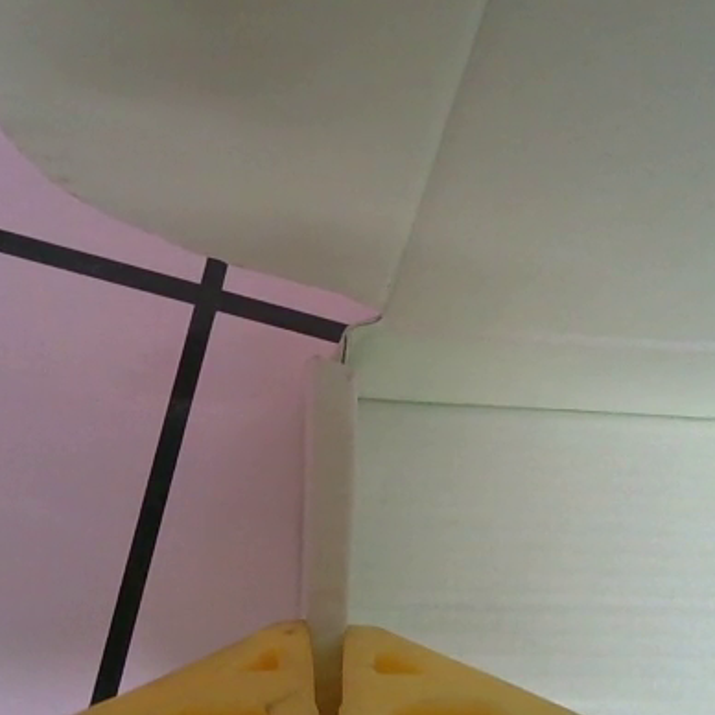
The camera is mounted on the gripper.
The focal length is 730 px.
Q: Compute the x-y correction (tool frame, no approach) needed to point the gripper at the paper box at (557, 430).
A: right: 1.7 inches, up: 0.3 inches
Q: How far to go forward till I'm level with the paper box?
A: 1.9 inches
